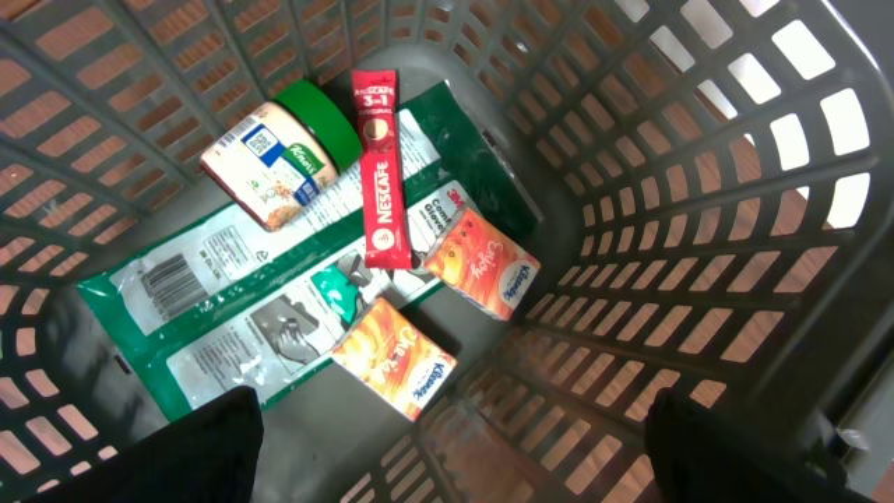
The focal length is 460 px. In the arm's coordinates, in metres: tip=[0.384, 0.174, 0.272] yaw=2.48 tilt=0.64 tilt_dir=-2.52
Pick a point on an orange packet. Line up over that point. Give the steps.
Orange packet: pixel (386, 354)
Spot straight below the gripper: (380, 348)
Offset right in the picture ≈ 0.004 m
Offset up in the picture ≈ -0.004 m
Picture right, in the arm's axes = (cos(yaw), sin(yaw)) = (cos(2.48), sin(2.48)) = (-0.789, 0.614)
Picture up, in the arm's axes = (-sin(yaw), cos(yaw)) = (-0.614, -0.789)
Move = offset right * picture right + offset up * picture up = 0.004 * (-0.789, 0.614) + (-0.004) * (-0.614, -0.789) = (-0.001, 0.006) m
Goal = tip + move = (0.384, 0.174) + (-0.001, 0.006) = (0.383, 0.180) m
Length of the move = sqrt((-0.001)^2 + 0.006^2) = 0.006 m
Lined up to begin with (within 0.02 m)? 0.006 < 0.02, so yes
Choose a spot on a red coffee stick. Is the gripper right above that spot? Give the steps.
Red coffee stick: pixel (389, 250)
Spot straight below the gripper: (380, 348)
Offset right in the picture ≈ 0.004 m
Offset up in the picture ≈ 0.068 m
Picture right, in the arm's axes = (cos(yaw), sin(yaw)) = (cos(2.48), sin(2.48)) = (-0.789, 0.614)
Picture up, in the arm's axes = (-sin(yaw), cos(yaw)) = (-0.614, -0.789)
Move = offset right * picture right + offset up * picture up = 0.004 * (-0.789, 0.614) + 0.068 * (-0.614, -0.789) = (-0.045, -0.051) m
Goal = tip + move = (0.384, 0.174) + (-0.045, -0.051) = (0.339, 0.123) m
Length of the move = sqrt((-0.045)^2 + (-0.051)^2) = 0.068 m
Lined up (within 0.02 m)? 0.068 >= 0.02, so no
